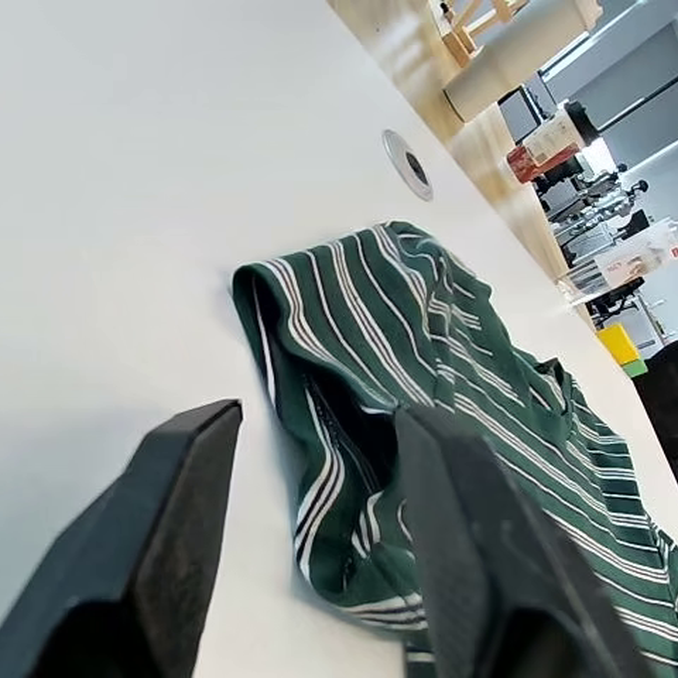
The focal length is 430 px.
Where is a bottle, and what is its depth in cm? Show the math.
Pixel: (665, 240)
Edge pixels: (630, 239), (646, 272)
Apparent size = sqrt((646 - 630)^2 + (272 - 239)^2) = 37 px
True size: about 5.3 cm
Distance = focal length * true size / apparent size = 430 * 5.3 / 37 = 61.6 cm
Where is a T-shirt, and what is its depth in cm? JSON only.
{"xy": [367, 324], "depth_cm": 18.3}
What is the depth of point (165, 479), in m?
0.064
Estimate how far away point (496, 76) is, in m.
0.596
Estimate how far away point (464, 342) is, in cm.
26.5
